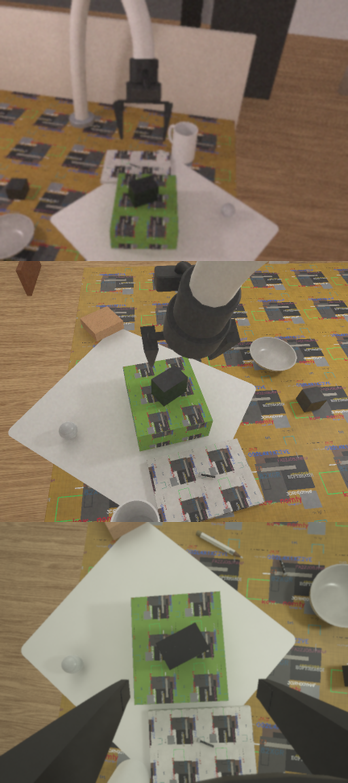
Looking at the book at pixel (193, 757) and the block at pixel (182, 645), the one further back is the book.
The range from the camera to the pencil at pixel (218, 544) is 14in.
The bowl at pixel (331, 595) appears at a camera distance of 14in.
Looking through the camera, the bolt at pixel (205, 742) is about 13in away.
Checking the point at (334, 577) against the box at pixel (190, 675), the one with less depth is the box at pixel (190, 675).
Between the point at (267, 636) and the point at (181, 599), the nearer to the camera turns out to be the point at (181, 599).
